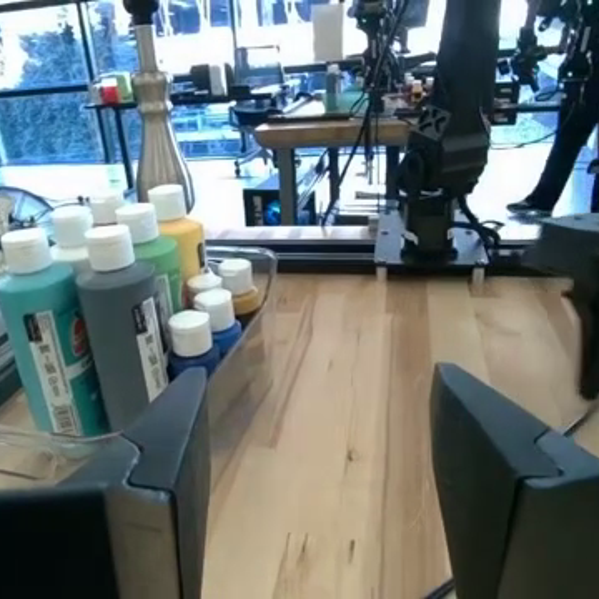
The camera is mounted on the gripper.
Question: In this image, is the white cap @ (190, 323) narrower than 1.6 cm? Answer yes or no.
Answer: no

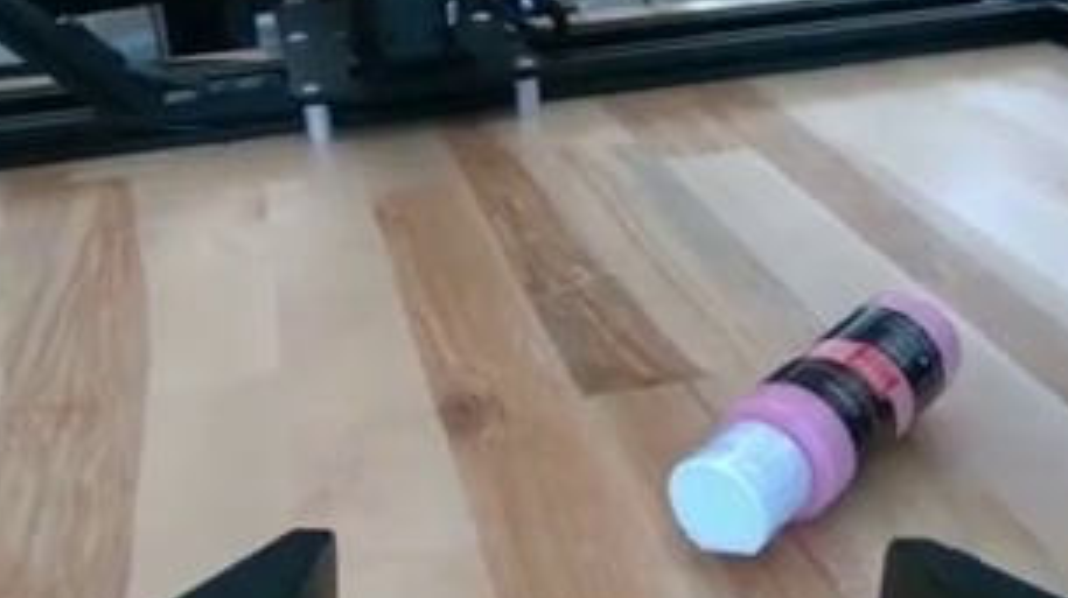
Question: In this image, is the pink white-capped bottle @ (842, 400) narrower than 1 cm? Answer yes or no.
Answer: no

